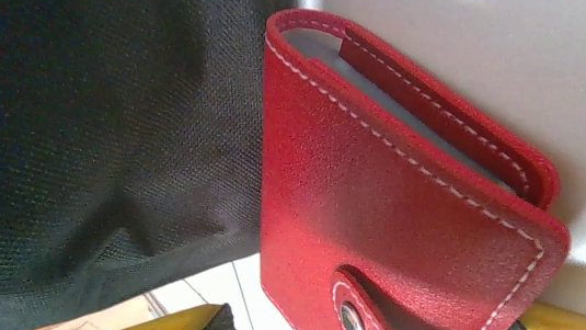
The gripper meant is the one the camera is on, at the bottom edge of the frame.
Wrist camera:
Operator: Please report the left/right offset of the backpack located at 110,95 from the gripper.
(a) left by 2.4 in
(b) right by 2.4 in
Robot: (a) left by 2.4 in
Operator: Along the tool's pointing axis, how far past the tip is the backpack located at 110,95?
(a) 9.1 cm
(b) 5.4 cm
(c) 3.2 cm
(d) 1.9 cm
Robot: (c) 3.2 cm
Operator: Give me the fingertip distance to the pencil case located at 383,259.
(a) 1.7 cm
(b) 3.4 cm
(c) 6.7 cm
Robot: (a) 1.7 cm
